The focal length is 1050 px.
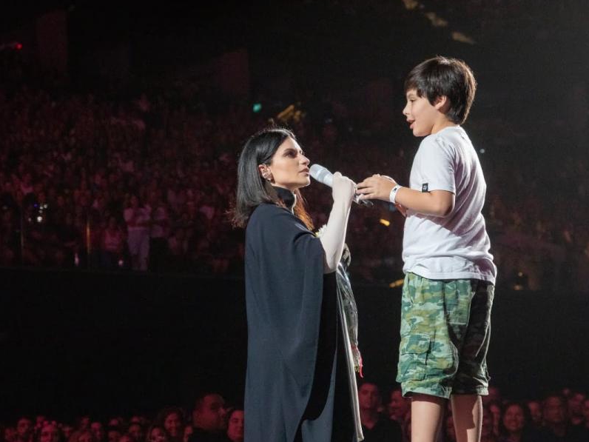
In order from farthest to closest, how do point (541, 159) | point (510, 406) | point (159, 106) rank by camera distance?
point (541, 159) → point (159, 106) → point (510, 406)

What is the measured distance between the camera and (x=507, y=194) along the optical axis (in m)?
13.0

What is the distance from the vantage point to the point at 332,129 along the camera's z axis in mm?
13843

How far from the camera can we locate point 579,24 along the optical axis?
17.3 m

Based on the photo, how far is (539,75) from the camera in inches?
721

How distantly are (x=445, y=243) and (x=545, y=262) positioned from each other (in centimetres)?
789

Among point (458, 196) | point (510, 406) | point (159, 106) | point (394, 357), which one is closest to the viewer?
point (458, 196)

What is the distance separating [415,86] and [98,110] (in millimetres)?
8144

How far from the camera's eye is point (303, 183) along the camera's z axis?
11.1ft

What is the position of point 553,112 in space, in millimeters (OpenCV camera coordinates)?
(4708, -1966, 19196)

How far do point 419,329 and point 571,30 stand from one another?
49.7 ft

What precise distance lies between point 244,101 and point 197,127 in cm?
285

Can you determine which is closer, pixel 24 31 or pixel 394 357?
pixel 394 357

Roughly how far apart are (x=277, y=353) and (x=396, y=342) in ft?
21.8

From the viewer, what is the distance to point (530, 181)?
13938mm

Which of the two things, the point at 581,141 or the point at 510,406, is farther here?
the point at 581,141

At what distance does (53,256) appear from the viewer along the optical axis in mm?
8118

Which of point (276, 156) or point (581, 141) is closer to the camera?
point (276, 156)

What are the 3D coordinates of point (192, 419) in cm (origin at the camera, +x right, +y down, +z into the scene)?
(-83, 160, 843)

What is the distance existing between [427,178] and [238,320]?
19.9 feet

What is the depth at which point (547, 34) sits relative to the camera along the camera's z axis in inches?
688

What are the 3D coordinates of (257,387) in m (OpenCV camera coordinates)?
(-0.11, 0.52, 3.27)

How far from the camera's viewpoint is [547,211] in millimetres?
12608
